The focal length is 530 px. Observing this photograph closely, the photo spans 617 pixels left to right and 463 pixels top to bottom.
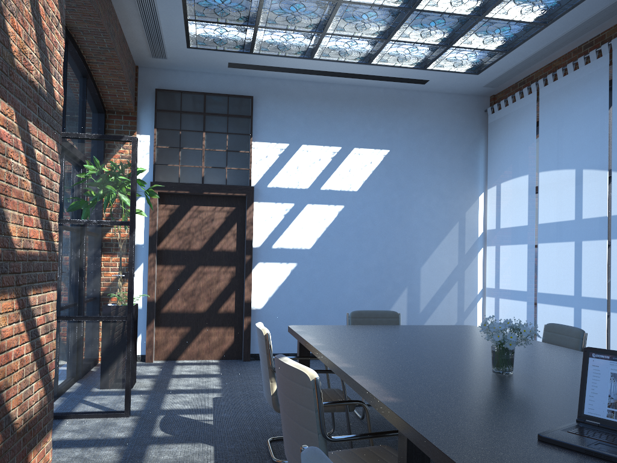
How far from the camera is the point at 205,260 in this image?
7.45 metres

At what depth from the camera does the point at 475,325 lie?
26.6 ft

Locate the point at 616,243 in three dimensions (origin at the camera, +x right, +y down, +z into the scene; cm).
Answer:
(317, -9, 550)

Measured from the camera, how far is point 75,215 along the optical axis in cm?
464

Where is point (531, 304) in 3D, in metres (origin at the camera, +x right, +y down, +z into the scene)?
(2.88, 0.66, 6.92)

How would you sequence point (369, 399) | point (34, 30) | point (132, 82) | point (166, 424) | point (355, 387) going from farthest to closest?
point (132, 82)
point (166, 424)
point (34, 30)
point (355, 387)
point (369, 399)

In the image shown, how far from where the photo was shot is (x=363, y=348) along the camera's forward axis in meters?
3.57

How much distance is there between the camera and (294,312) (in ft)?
25.0

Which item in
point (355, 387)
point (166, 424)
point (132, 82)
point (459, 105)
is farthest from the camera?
point (459, 105)

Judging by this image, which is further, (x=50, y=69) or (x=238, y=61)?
(x=238, y=61)

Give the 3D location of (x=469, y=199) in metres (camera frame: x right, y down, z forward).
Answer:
(2.46, -0.81, 8.14)

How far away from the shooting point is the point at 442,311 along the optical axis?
8024mm

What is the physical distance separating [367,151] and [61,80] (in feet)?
16.3

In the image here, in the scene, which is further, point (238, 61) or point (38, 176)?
point (238, 61)

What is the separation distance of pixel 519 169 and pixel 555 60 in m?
1.41

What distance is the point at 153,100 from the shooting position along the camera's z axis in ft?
24.0

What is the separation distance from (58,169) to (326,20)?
350 cm

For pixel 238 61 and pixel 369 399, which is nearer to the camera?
pixel 369 399

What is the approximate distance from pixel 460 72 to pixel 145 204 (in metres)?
4.64

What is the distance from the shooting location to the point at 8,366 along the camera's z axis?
2.77 m

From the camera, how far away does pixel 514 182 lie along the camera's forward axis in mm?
7356

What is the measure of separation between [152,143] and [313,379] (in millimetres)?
5855

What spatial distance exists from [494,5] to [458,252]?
3.70m
